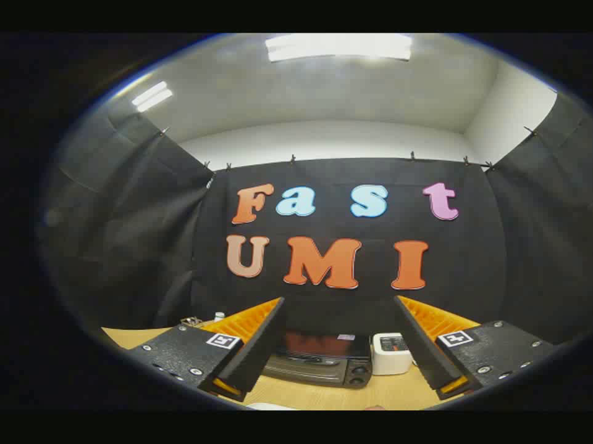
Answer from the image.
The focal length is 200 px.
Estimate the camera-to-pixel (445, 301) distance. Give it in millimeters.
661 mm
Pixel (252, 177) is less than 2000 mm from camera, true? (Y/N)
Y
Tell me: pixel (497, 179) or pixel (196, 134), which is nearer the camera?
pixel (497, 179)
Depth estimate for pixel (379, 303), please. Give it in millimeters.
781 mm
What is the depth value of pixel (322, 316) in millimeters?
839 mm
